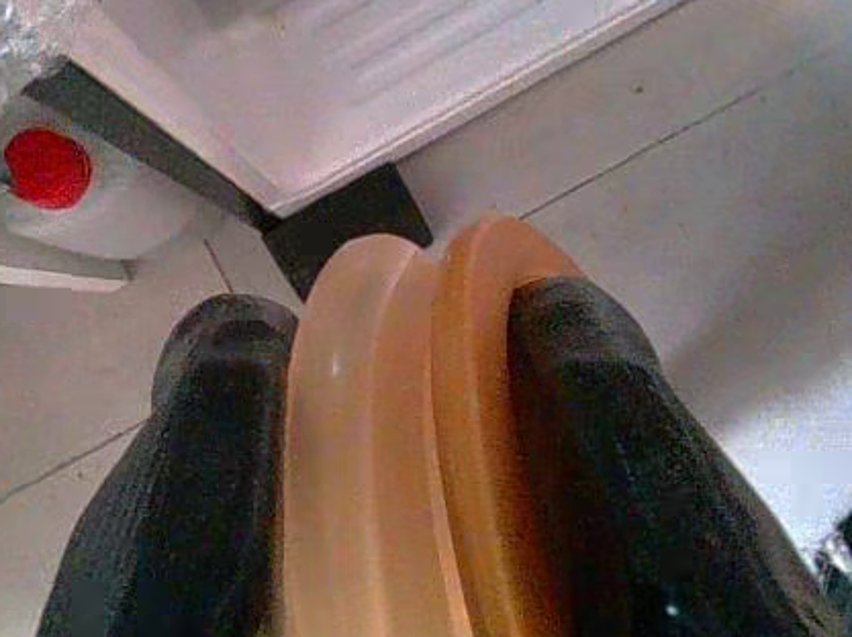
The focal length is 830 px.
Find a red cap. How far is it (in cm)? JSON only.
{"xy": [58, 174], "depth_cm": 43.0}
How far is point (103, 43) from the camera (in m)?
0.242
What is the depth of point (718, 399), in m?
0.618
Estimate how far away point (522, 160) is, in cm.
62.8
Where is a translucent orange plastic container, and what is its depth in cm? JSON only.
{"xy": [426, 513], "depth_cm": 7.1}
